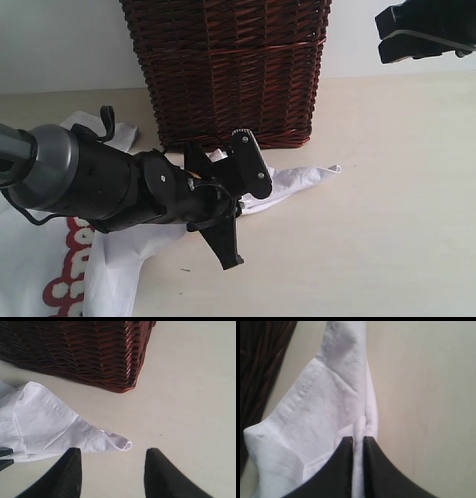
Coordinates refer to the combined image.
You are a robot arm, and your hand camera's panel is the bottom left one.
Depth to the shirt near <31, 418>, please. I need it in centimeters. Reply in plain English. In camera coordinates, the shirt near <31, 418> has a depth of 41.8 cm.
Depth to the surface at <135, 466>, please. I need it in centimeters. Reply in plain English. In camera coordinates, the surface at <135, 466> has a depth of 38.1 cm.
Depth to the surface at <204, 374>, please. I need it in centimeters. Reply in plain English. In camera coordinates, the surface at <204, 374> has a depth of 43.6 cm.
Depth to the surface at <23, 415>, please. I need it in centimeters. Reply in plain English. In camera coordinates, the surface at <23, 415> has a depth of 42.0 cm.
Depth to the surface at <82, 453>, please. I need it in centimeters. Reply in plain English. In camera coordinates, the surface at <82, 453> has a depth of 39.2 cm.
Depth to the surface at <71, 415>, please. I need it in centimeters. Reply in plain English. In camera coordinates, the surface at <71, 415> has a depth of 41.7 cm.
